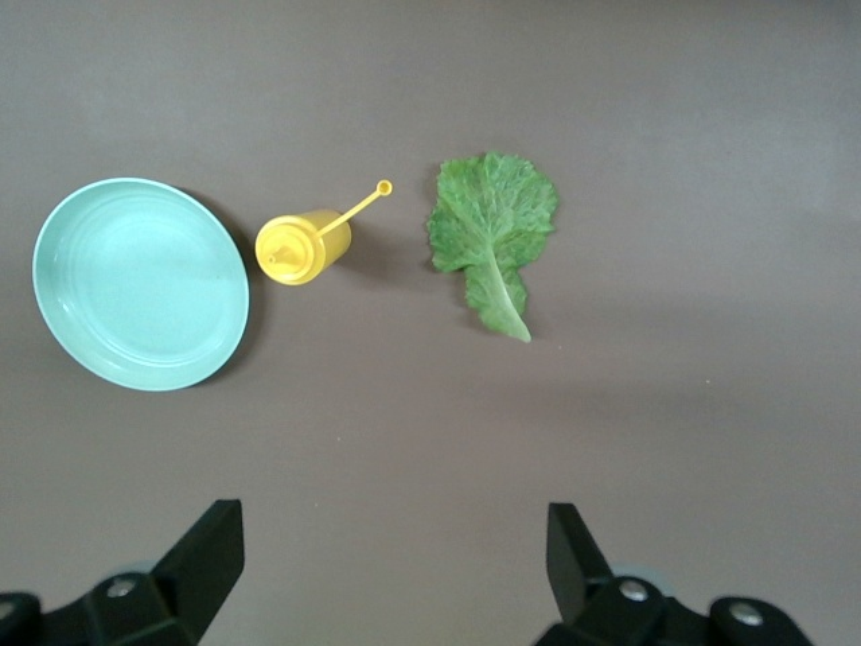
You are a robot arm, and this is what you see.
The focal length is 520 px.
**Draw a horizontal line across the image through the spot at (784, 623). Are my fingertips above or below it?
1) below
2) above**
2

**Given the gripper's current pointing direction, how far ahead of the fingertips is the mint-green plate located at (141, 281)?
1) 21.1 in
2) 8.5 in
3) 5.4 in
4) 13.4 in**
4

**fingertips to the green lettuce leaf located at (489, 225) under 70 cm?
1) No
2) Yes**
2

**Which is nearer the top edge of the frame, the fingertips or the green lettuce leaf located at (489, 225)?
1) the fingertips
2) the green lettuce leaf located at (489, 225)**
2

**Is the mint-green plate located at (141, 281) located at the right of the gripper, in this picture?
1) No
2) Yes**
1

